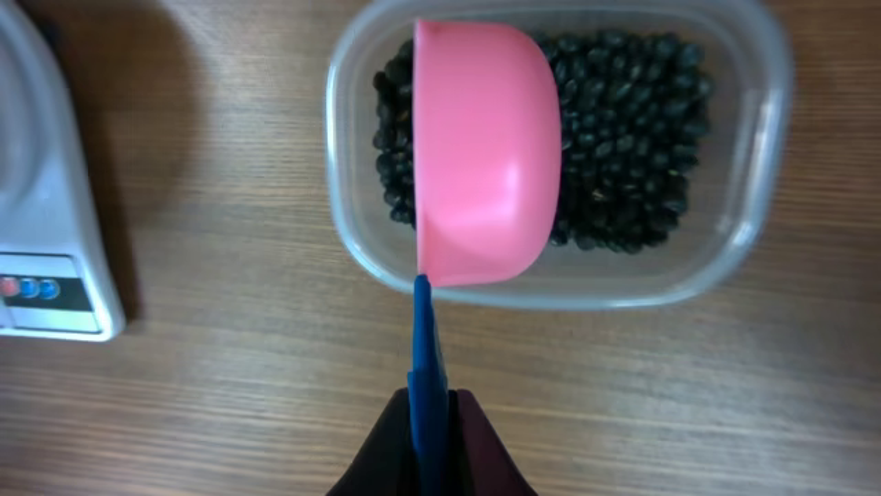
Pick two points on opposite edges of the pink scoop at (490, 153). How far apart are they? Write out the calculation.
Real span ≈ 3.9 cm
Endpoints: (415, 153), (560, 153)
Apparent span = 560 - 415 = 145 px
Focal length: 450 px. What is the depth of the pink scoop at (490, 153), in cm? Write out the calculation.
Distance = focal length × real span / apparent span = 450 × 3.9 / 145 = 12.1 cm
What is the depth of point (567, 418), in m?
0.27
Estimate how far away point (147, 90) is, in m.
0.25
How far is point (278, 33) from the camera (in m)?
0.23
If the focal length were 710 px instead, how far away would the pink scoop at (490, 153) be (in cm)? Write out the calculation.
Distance = focal length × real span / apparent span = 710 × 3.9 / 145 = 19.1 cm
